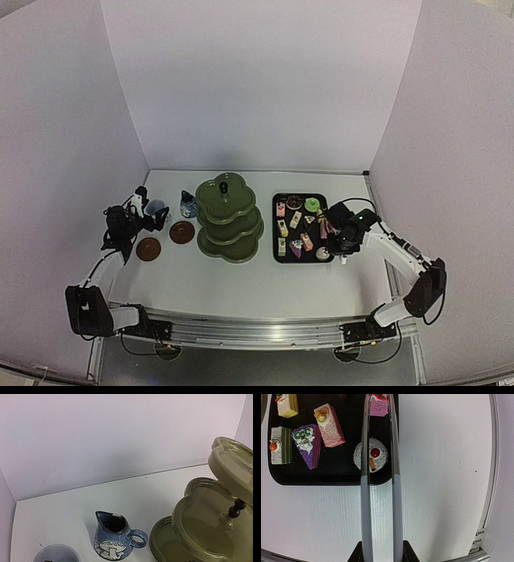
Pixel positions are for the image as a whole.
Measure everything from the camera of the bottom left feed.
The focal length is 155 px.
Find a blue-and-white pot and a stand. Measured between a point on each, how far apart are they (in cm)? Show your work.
Blue-and-white pot: pixel (111, 538), depth ≈ 29.5 cm
Stand: pixel (216, 535), depth ≈ 22.3 cm
Difference in the image plane ≈ 18.1 cm
Depth difference = 29.5 − 22.3 = 7.2 cm
Straight-line distance = √(difference in the image plane² + depth difference²) = √(18.1² + 7.2²) = 19.5 cm
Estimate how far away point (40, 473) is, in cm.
45.2
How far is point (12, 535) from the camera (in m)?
0.35
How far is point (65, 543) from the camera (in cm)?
35.5
